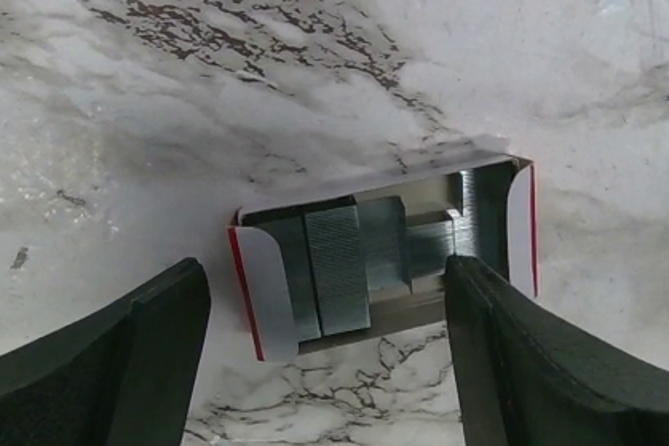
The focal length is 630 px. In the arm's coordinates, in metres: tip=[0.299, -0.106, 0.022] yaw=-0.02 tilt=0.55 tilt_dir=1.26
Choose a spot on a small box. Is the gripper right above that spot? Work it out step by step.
Small box: at (340, 264)
Spot straight below the gripper: (322, 261)
Gap right in the image ≈ 0.004 m
Gap up in the image ≈ -0.002 m
Image right, in the arm's axes = (cos(yaw), sin(yaw)) = (cos(-0.02), sin(-0.02)) = (1.000, -0.020)
Image up, in the arm's axes = (-sin(yaw), cos(yaw)) = (0.020, 1.000)
Move = gap right × image right + gap up × image up = 0.004 × (1.000, -0.020) + (-0.002) × (0.020, 1.000) = (0.004, -0.002) m
New position = tip + move = (0.299, -0.106) + (0.004, -0.002) = (0.303, -0.108) m
Distance to move = √(0.004² + (-0.002)²) = 0.004 m
Lined up (within 0.02 m)? 0.004 < 0.02, so yes
